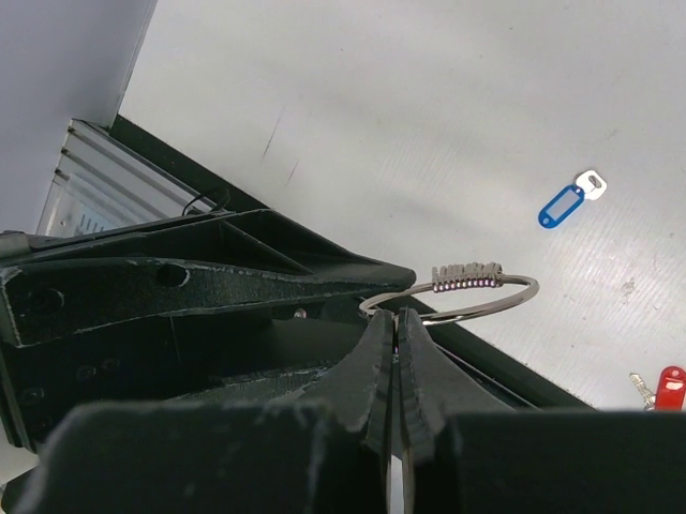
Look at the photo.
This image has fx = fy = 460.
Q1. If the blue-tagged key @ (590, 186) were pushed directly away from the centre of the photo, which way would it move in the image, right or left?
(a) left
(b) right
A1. b

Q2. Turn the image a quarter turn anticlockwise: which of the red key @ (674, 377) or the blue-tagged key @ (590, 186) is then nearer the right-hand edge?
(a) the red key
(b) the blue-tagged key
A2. a

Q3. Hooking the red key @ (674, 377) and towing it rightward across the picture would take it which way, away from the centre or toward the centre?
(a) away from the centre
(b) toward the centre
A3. a

